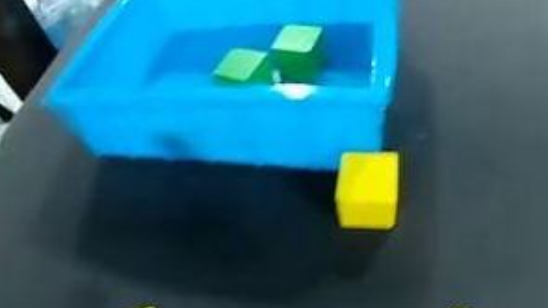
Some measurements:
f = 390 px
Question: Is the yellow cube at (366, 182) too wide for a 20 mm grip?
Answer: yes

Question: Assuming the green cube at (296, 52) stays put, should the yellow cube at (366, 182) be carried down or up in the picture to reach it?
Answer: up

Question: Does the yellow cube at (366, 182) have to move left or right to be centred horizontally in the picture?
Answer: left

